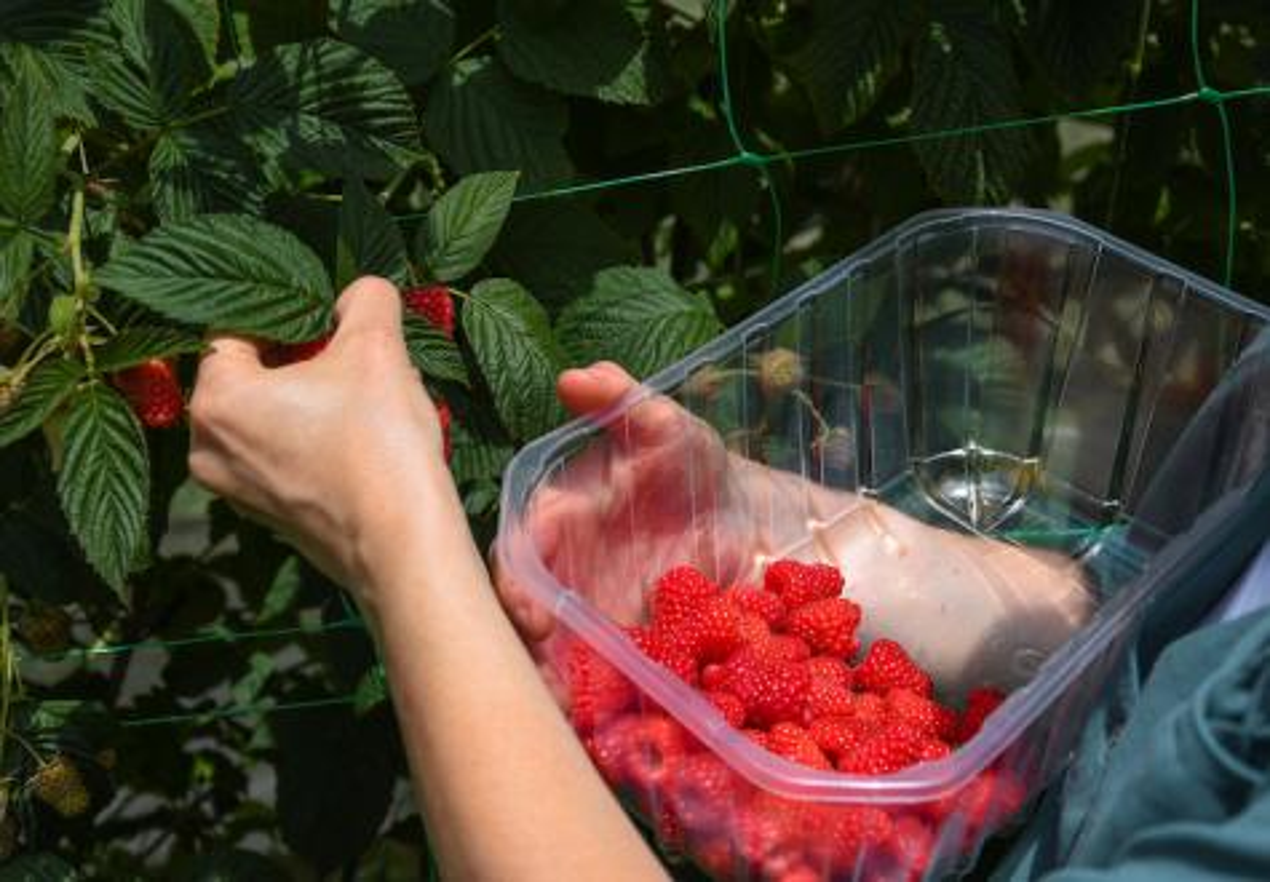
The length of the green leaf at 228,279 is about 6.3 cm.
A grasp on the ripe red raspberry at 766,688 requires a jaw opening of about 1.9 cm.
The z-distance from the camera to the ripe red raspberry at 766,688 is 76.4 cm.
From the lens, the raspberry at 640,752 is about 70.5 cm away.
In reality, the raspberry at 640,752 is 2.2 cm wide.
